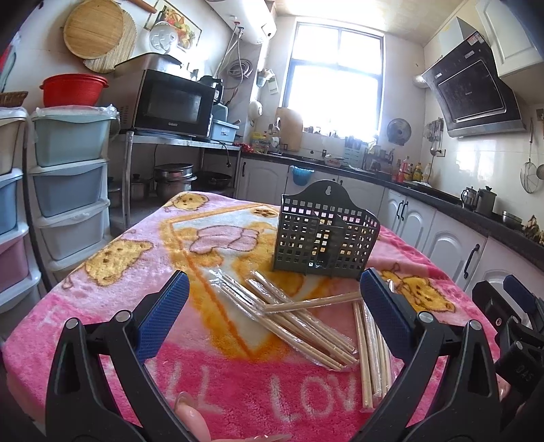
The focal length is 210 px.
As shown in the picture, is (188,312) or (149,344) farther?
(188,312)

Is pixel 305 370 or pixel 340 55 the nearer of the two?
pixel 305 370

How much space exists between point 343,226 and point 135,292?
0.341 m

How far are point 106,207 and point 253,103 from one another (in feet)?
5.785

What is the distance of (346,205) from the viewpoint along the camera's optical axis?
1.304ft

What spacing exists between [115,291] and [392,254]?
24.45 inches

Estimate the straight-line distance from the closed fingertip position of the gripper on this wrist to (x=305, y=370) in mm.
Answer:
134

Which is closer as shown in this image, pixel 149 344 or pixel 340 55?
pixel 149 344

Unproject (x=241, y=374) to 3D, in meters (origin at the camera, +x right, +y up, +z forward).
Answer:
(-0.028, -0.151, 0.159)

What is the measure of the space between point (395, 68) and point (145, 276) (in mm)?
2881

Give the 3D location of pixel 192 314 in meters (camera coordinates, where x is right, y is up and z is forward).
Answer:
(-0.098, -0.120, 0.226)

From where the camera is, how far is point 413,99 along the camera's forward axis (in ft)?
5.675

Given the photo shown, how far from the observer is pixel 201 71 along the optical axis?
139.5 centimetres

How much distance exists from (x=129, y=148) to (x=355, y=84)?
2.407m

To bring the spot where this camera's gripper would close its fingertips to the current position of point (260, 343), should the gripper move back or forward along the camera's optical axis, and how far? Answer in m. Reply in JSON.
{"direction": "forward", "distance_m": 0.072}

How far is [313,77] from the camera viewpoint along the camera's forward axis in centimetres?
204.6

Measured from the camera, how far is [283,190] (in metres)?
1.759

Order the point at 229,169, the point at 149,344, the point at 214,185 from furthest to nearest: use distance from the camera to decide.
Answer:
the point at 229,169 > the point at 214,185 > the point at 149,344

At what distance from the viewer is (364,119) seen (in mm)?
2034

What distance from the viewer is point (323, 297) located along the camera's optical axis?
299 millimetres

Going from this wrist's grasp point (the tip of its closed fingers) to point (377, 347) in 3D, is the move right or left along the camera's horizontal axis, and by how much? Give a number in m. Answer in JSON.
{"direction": "right", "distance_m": 0.127}

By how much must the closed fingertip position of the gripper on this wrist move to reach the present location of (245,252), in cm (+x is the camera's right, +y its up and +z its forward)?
(-5.1, -3.6, 27.7)

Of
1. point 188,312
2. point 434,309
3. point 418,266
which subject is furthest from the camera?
point 418,266

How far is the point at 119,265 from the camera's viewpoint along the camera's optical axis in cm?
27.4

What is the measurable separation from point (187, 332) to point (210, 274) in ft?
0.418

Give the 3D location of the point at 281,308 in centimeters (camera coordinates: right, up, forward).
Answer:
(1.3, -12.3, 26.3)

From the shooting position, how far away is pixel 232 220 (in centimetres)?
57.6
